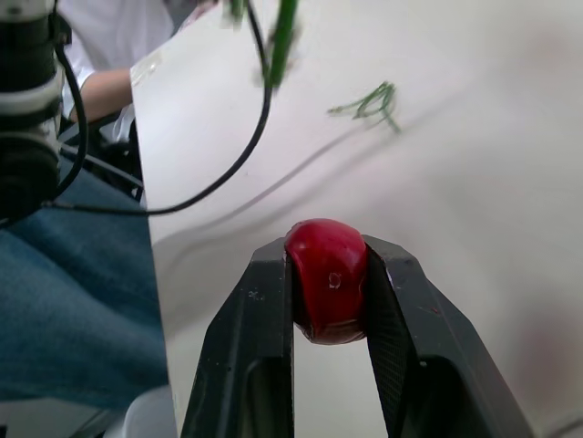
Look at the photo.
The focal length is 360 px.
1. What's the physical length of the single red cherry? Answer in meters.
~0.029 m
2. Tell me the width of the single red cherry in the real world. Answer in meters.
~0.015 m
